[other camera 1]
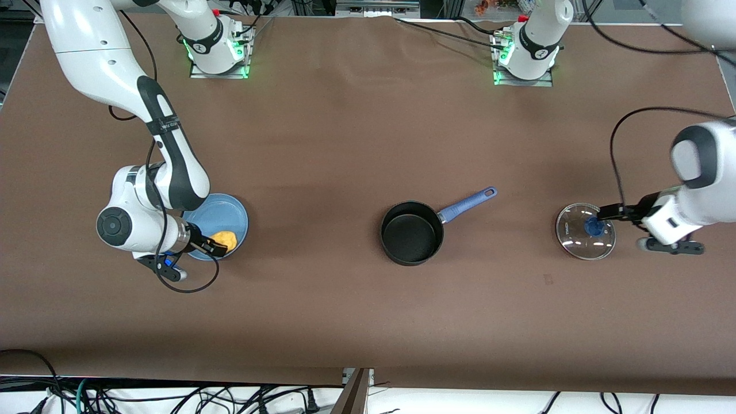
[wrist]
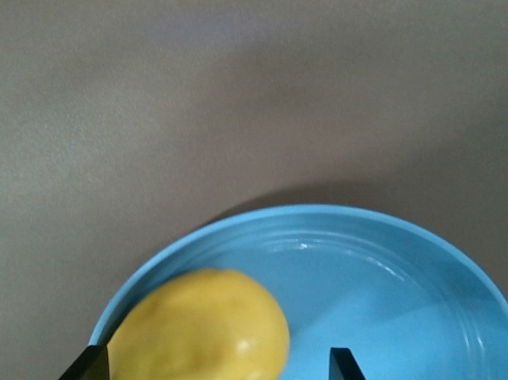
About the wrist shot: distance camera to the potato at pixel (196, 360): 14.1 cm
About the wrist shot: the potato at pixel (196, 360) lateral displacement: left: 0.8 cm
